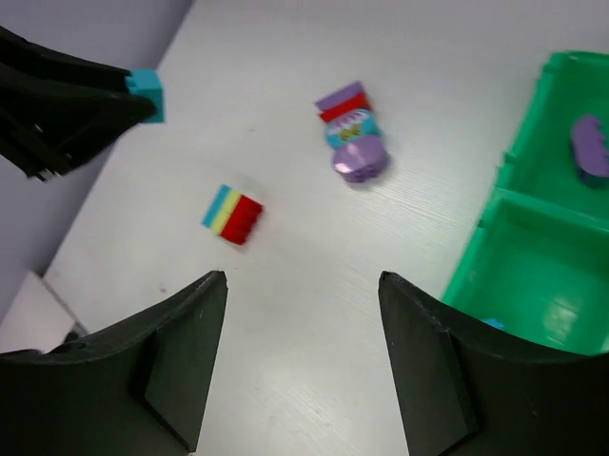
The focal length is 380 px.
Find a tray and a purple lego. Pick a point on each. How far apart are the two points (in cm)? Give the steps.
Tray: at (531, 275), depth ≈ 35.3 cm
Purple lego: at (591, 154), depth ≈ 32.9 cm
Difference in the image plane ≈ 11.7 cm
Depth difference = 35.3 − 32.9 = 2.4 cm
Straight-line distance = √(difference in the image plane² + depth difference²) = √(11.7² + 2.4²) = 11.9 cm
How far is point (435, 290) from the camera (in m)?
0.392
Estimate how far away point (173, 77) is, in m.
0.678
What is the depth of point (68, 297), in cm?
65.4
